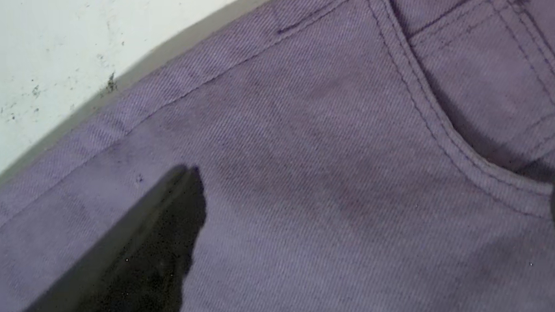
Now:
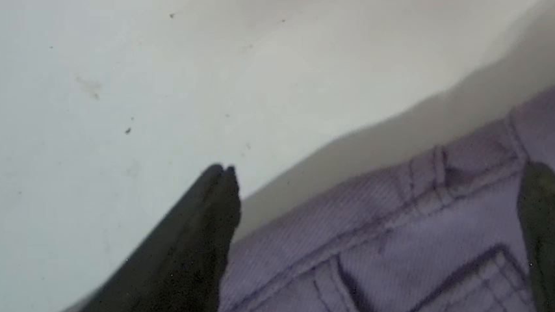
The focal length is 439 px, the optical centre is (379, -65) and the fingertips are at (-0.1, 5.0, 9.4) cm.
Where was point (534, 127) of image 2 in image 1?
out of view
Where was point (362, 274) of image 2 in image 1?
out of view
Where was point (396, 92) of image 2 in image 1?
out of view
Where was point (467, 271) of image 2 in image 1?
out of view
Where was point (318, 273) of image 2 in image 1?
out of view
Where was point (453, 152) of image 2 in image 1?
out of view
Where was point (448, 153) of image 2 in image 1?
out of view
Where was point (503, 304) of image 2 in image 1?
[500, 13]
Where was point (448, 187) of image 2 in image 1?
out of view
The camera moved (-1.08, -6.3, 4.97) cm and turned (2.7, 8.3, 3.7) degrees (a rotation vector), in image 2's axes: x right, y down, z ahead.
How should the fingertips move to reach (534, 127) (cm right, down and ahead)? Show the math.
Match in image 1: out of view, so can't triangulate
Depth by eye ~ 12.4 cm
Right of the camera ~ 4.4 cm
Down from the camera ~ 5.1 cm
Offset = (right, down, depth) - fingertips = (4.4, 5.1, 12.4) - (-0.1, 5.0, 9.4) = (4.5, 0.1, 3.0) cm
Between the fingers? no
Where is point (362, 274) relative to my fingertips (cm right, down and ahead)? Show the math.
Match in image 1: out of view, so can't triangulate
Depth by eye ~ 13.1 cm
Right of the camera ~ -0.5 cm
Down from the camera ~ 9.5 cm
Offset = (right, down, depth) - fingertips = (-0.5, 9.5, 13.1) - (-0.1, 5.0, 9.4) = (-0.4, 4.5, 3.7) cm
Between the fingers? no
